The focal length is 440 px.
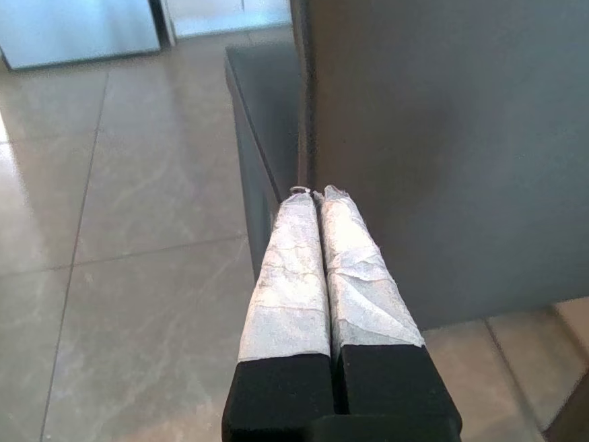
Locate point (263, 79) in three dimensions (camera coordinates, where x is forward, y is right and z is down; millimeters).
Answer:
(516, -36, -164)

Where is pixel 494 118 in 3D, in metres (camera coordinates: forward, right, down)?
(0.198, 0.088, -0.045)

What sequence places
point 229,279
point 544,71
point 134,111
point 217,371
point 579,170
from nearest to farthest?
point 544,71 < point 579,170 < point 217,371 < point 229,279 < point 134,111

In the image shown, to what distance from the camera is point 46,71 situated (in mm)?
1789

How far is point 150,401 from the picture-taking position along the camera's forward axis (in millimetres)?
807

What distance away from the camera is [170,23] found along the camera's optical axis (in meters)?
1.844

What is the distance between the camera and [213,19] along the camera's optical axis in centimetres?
187.6

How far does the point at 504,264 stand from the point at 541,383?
28.18 inches

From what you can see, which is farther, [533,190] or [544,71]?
[533,190]

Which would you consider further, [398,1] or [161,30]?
[161,30]

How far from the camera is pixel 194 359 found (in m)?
0.870

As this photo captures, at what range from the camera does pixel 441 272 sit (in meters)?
0.260

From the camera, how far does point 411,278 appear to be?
257 mm

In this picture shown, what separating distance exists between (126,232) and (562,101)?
108.1 centimetres

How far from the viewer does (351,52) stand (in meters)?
0.165

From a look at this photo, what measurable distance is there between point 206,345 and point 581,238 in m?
0.758

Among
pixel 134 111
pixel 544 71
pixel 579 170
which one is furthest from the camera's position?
pixel 134 111

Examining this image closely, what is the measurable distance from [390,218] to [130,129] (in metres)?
1.415

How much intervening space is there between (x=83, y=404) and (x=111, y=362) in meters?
0.092

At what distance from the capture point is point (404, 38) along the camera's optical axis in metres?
0.163

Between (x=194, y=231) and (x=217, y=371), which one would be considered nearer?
(x=217, y=371)

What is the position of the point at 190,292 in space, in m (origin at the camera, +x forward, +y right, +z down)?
(0.989, -0.236, 0.164)

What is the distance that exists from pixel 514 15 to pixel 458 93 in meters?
0.033
